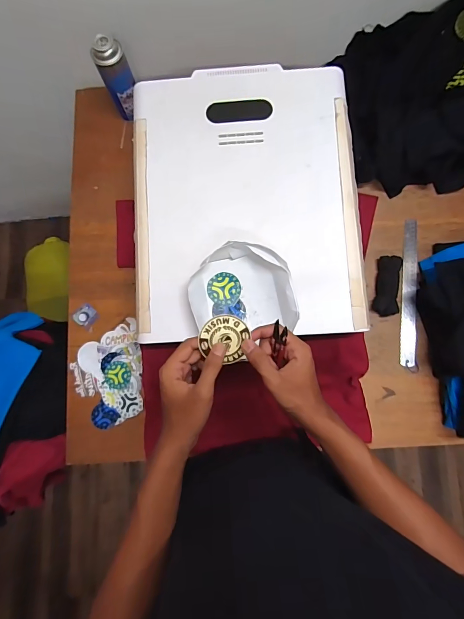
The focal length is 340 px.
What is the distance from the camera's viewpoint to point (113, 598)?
0.348 meters

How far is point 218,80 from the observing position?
63.7 centimetres

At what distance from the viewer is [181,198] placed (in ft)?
1.997

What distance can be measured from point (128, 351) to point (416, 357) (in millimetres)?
613

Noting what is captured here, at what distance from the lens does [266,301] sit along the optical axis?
56.9cm

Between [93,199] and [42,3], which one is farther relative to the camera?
[42,3]

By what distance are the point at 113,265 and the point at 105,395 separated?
0.938 ft

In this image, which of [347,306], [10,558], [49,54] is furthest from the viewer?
[49,54]

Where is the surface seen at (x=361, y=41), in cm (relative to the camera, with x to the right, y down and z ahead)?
(29.6, -61.1, 76.2)

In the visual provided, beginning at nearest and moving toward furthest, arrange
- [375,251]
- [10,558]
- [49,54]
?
[375,251], [10,558], [49,54]

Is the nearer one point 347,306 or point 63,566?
point 347,306

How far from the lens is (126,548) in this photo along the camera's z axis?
14.43 inches

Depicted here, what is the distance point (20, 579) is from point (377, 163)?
1989 mm

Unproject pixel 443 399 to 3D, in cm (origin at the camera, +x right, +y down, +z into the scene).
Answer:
(43.6, 18.6, 69.1)

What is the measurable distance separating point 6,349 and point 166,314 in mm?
598

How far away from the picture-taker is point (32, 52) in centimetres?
153.4

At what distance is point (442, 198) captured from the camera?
76.9 cm

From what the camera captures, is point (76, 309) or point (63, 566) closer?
point (76, 309)

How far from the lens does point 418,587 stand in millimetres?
289

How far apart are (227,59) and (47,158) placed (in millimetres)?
1350

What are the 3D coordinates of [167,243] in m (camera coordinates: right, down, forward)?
(-0.115, -0.117, 0.599)

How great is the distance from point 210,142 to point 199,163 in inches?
1.71

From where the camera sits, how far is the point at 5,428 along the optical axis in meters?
0.853
